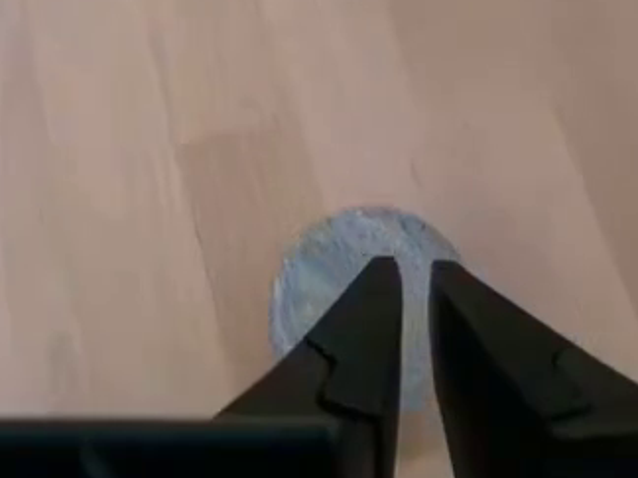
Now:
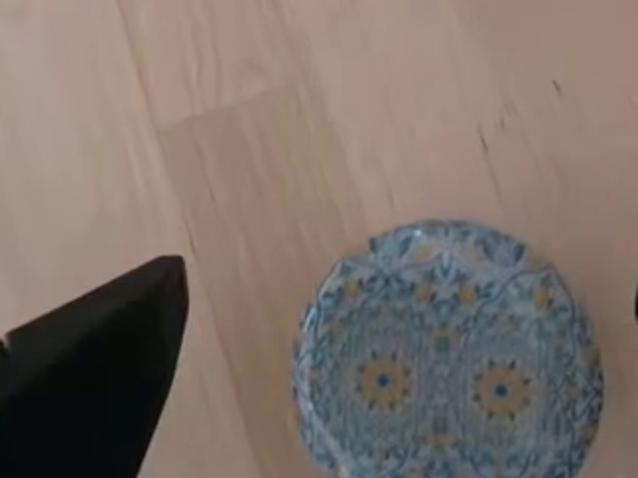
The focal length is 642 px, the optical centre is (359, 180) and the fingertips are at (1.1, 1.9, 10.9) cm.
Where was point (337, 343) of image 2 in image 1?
[300, 287]
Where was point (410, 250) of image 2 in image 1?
[352, 221]
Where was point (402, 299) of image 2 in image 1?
[345, 256]
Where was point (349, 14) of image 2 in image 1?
[323, 71]
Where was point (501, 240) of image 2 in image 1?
[413, 222]
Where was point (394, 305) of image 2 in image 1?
[340, 260]
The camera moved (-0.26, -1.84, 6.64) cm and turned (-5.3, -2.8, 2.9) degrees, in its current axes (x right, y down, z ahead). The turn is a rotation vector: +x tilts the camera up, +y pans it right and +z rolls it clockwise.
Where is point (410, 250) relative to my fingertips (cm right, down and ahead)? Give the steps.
Match in image 1: (352, 221)
Lens distortion: small
With the camera's turn undone = (352, 221) rotated by (5.3, 2.8, -2.9) degrees = (384, 161)
Shift in y = 161 - 250 = -89 px
Pixels from centre = 161 - 180 = -19 px
Depth = (focal length * move down - pixels from centre * move ahead) / shift = (642 * (-1.84) - (-19) * 6.64) / (-89) = (-1181.28 - (-126.16)) / (-89) = -1055.12 / (-89) = 11.9 cm
Right of the camera = (x - centre x) * depth / focal length = (410 - 359) * 11.9 / 642 = 0.9 cm
Down from the camera = (y - centre y) * depth / focal length = (250 - 180) * 11.9 / 642 = 1.3 cm
Offset = (right, down, depth) - fingertips = (0.9, 1.3, 11.9) - (1.1, 1.9, 10.9) = (-0.2, -0.6, 1.0) cm
Between the fingers? maybe
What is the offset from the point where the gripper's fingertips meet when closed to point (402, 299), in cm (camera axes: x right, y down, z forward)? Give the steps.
Match in image 1: (345, 256)
Lens distortion: small
With the camera's turn undone = (345, 256) rotated by (5.3, 2.8, -2.9) degrees = (379, 196)
Shift in y = 196 - 299 = -103 px
Pixels from centre = 196 - 180 = 16 px
Depth = (focal length * move down - pixels from centre * move ahead) / shift = (642 * (-1.84) - 16 * 6.64) / (-103) = (-1181.28 - 106.24) / (-103) = -1287.52 / (-103) = 12.5 cm
Right of the camera = (x - centre x) * depth / focal length = (402 - 359) * 12.5 / 642 = 0.8 cm
Down from the camera = (y - centre y) * depth / focal length = (299 - 180) * 12.5 / 642 = 2.3 cm
Offset = (right, down, depth) - fingertips = (0.8, 2.3, 12.5) - (1.1, 1.9, 10.9) = (-0.3, 0.4, 1.6) cm
Between the fingers? maybe
